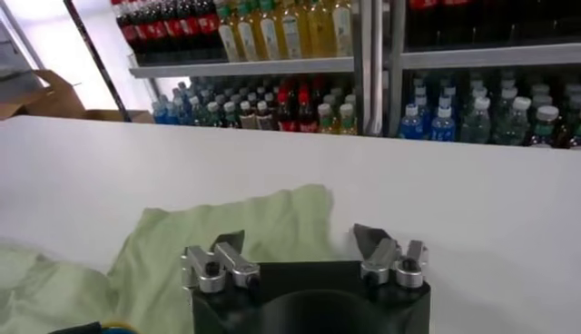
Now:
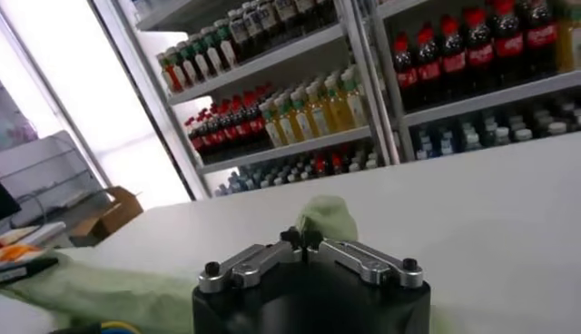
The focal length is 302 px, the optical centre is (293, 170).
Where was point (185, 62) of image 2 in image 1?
out of view
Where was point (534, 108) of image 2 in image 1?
[566, 79]
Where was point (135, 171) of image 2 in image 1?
[72, 55]
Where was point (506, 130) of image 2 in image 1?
[527, 102]
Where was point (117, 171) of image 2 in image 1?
[48, 49]
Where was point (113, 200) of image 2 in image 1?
[46, 85]
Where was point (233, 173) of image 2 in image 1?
[181, 84]
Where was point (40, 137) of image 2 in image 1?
out of view
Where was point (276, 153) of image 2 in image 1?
[232, 70]
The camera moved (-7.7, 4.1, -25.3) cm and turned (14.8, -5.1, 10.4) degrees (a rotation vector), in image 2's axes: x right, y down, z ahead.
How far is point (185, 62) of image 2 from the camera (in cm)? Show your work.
Match in image 1: out of view, so can't triangulate
Depth ≈ 130.7 cm
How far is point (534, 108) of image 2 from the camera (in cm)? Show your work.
Match in image 1: (566, 79)
Lens distortion: small
Corrected for the turn = (566, 79) rotated by (-14.8, 5.1, -10.4) degrees = (583, 105)
Parallax in x = 583 − 534 = 49 px
Pixels from centre = 583 − 293 = 290 px
Depth = (focal length × move right − pixels from centre × move ahead) ÷ parallax = (302 × (-7.7) − 290 × (-25.3)) ÷ 49 = (-2325.4 − (-7337)) ÷ 49 = 5011.6 ÷ 49 = 102.3 cm
